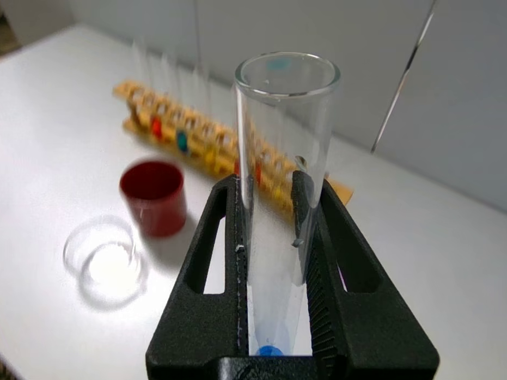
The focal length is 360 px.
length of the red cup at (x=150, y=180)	10.3cm
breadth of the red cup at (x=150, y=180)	7.0cm
